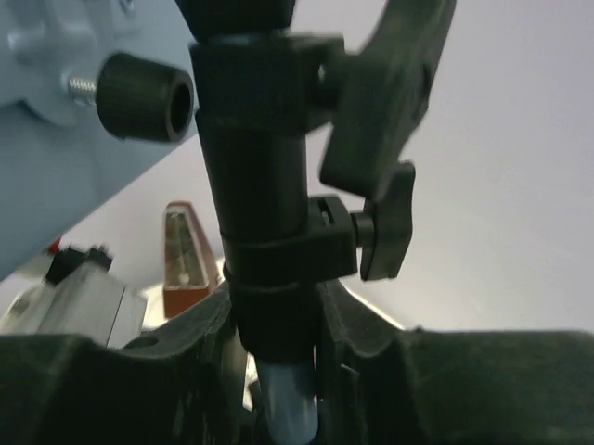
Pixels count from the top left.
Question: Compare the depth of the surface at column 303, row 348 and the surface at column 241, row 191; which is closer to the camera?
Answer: the surface at column 241, row 191

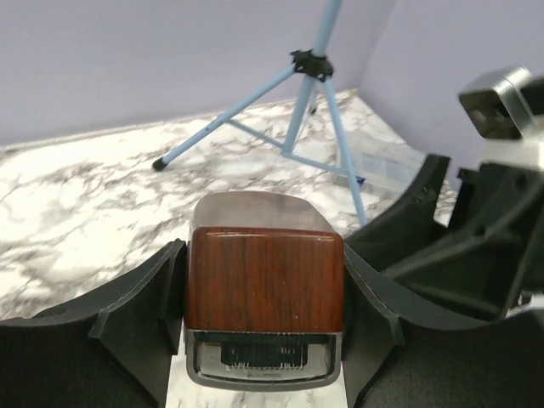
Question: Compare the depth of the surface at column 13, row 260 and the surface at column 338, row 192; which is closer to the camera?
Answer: the surface at column 13, row 260

